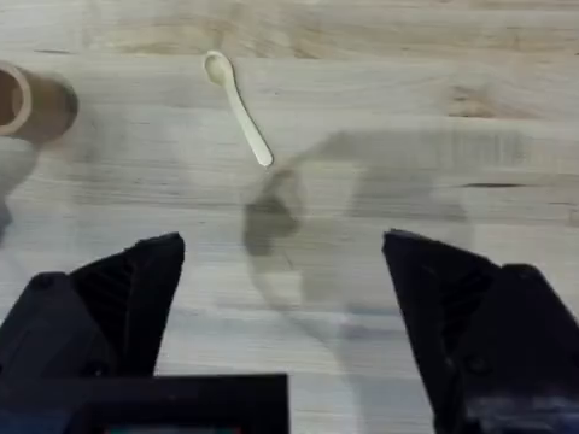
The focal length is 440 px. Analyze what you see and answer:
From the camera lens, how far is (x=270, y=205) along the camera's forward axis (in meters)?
0.40

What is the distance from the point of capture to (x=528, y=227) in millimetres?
396

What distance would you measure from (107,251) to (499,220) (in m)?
0.36

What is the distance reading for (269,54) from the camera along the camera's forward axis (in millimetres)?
383

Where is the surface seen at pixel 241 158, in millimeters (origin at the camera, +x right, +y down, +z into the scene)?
(-43, -52, 393)

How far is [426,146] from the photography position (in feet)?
1.28

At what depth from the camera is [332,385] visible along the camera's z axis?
41.4 centimetres

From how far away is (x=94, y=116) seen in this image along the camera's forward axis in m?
0.39

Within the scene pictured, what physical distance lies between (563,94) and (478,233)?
13.9cm

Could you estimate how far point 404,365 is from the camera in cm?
41.1

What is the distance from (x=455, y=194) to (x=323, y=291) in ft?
0.48

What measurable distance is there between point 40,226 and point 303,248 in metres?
0.24

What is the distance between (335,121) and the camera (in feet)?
1.27

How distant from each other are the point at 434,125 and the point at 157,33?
257 millimetres

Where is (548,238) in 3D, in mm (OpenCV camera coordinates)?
(230, 19, 397)

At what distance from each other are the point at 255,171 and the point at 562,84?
276mm

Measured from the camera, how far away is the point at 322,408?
0.42 metres

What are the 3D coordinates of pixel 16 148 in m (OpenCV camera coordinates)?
(-0.249, -0.062, 0.396)
